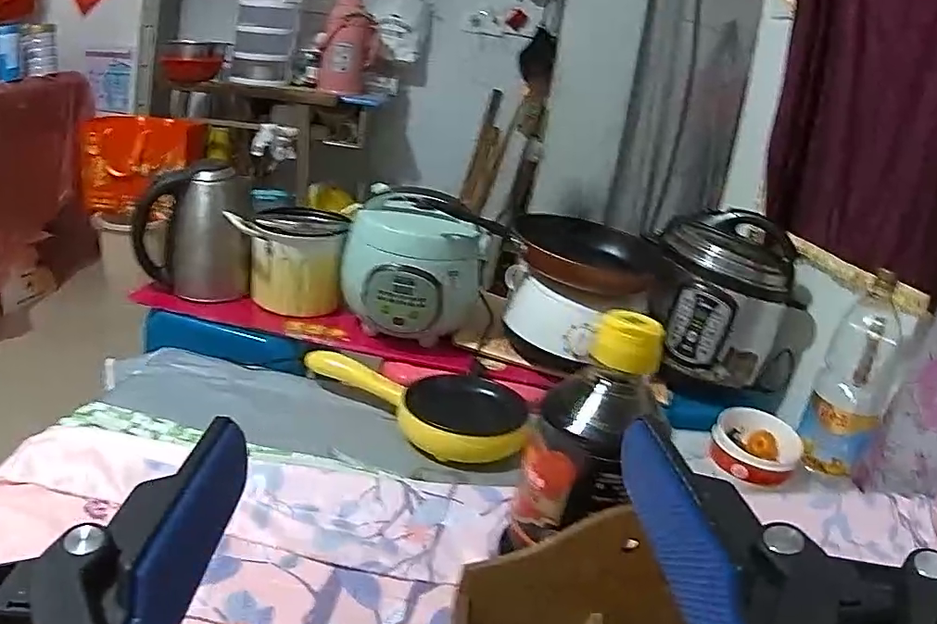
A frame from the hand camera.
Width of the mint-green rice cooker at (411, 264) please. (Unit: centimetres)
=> 21 cm.
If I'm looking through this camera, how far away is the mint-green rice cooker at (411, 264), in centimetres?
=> 81 cm.
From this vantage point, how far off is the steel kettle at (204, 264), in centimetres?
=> 88 cm.
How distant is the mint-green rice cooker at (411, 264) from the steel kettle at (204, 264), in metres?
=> 0.35 m.
